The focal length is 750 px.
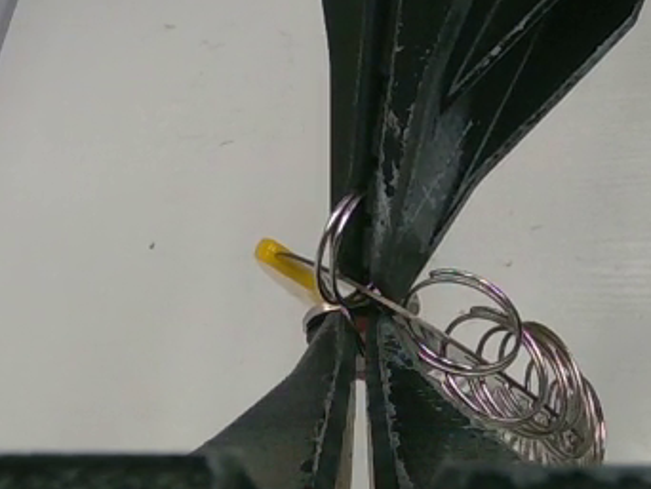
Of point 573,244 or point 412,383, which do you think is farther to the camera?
point 573,244

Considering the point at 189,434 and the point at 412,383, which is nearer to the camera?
the point at 412,383

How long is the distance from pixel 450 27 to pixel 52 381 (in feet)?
1.772

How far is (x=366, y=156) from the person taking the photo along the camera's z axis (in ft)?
0.421

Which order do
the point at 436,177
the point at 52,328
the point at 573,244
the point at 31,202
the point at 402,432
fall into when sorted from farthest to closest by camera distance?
the point at 31,202 > the point at 52,328 > the point at 573,244 > the point at 436,177 > the point at 402,432

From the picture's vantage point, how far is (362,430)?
0.089m

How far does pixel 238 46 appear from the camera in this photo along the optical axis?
2.088ft

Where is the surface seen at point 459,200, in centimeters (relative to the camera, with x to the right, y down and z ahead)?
(2.6, -0.8, 14.3)

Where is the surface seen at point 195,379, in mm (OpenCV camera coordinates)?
(-92, 95, 533)

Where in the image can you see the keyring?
[328, 248]

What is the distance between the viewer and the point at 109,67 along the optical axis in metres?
0.690

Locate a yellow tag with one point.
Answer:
(284, 259)

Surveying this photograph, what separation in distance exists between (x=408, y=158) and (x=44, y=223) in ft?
1.910

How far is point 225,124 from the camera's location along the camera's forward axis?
61.0cm

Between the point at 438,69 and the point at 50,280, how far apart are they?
56.3 cm

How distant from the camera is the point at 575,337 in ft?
1.447

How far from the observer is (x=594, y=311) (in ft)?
1.452

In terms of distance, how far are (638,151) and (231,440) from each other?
44.5 centimetres

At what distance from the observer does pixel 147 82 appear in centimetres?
66.3
